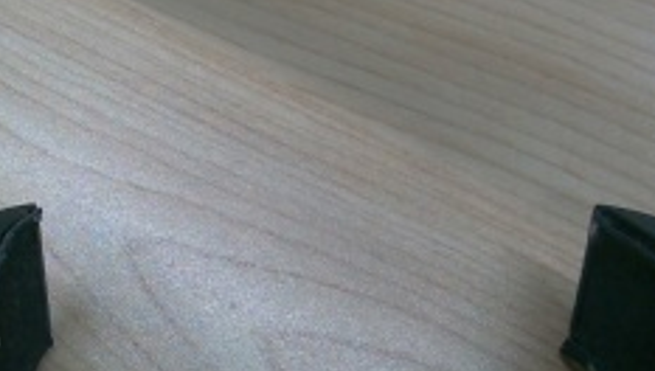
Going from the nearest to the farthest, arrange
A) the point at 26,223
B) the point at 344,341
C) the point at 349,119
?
the point at 26,223
the point at 344,341
the point at 349,119

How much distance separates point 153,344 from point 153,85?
5.2 centimetres

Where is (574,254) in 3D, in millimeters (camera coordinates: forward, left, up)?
(110, -42, -12)

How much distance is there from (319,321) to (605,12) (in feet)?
0.31

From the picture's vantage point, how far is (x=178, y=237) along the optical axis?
10.4 centimetres

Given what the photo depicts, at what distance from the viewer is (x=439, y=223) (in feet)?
0.36

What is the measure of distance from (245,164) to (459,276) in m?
0.04

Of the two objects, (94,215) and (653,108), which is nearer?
(94,215)

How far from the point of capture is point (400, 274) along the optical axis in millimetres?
105

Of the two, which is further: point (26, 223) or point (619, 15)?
point (619, 15)

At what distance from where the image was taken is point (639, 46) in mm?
135

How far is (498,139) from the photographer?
0.12 metres

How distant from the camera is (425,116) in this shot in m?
0.12

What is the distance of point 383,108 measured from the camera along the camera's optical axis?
0.399ft

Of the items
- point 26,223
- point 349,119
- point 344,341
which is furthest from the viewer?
point 349,119

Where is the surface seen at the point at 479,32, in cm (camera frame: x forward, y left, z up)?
(13.3, -3.1, 3.2)

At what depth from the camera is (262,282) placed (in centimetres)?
10.2

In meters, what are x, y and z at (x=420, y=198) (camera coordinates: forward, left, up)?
(0.113, -0.016, -0.002)

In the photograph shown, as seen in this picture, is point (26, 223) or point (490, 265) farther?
point (490, 265)

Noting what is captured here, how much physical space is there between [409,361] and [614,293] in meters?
0.03

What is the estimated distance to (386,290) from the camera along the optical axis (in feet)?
0.34

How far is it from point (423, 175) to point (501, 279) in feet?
0.07

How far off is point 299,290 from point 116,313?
0.03 meters
